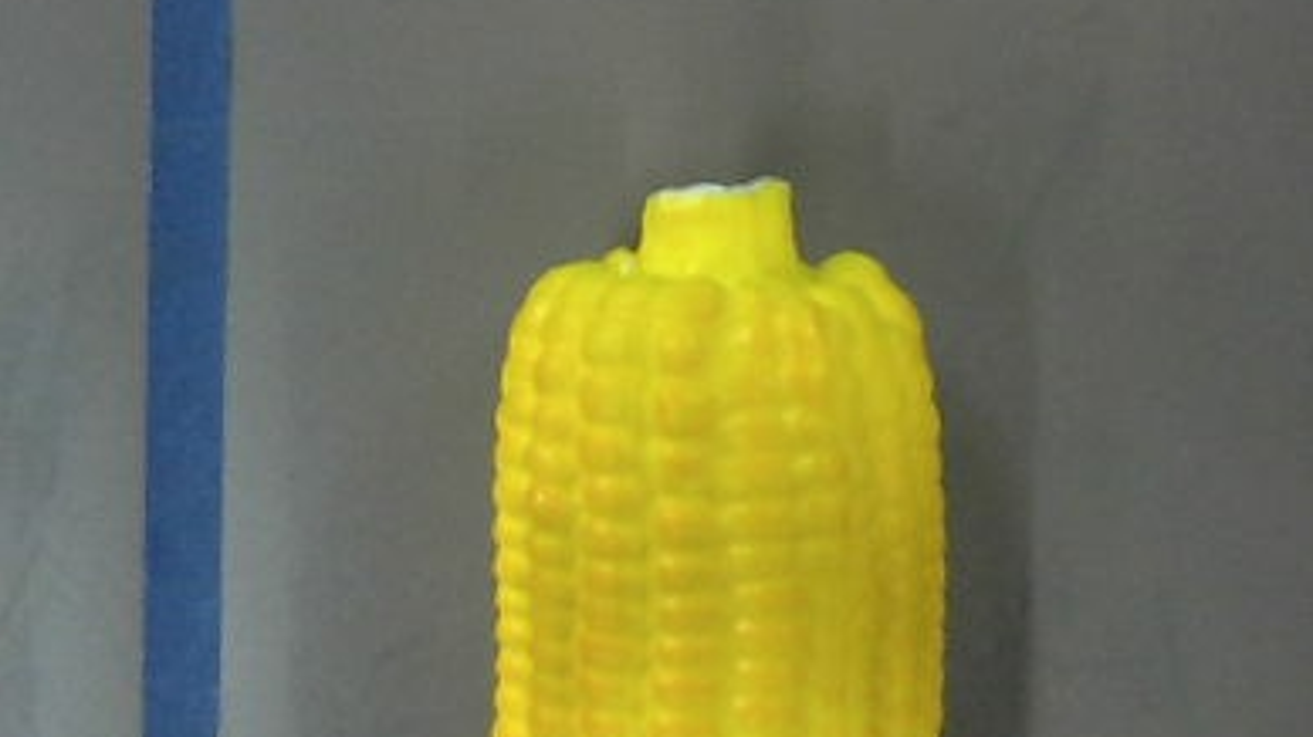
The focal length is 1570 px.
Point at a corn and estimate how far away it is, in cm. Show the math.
Pixel: (719, 431)
Endpoints: (499, 618), (939, 618)
Apparent span = 939 - 499 = 440 px
Physical span ≈ 4.9 cm
Distance from the camera = focal length * physical span / apparent span = 1570 * 4.9 / 440 = 17.5 cm
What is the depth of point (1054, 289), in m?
0.21
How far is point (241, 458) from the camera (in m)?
0.20
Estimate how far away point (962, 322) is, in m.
0.21
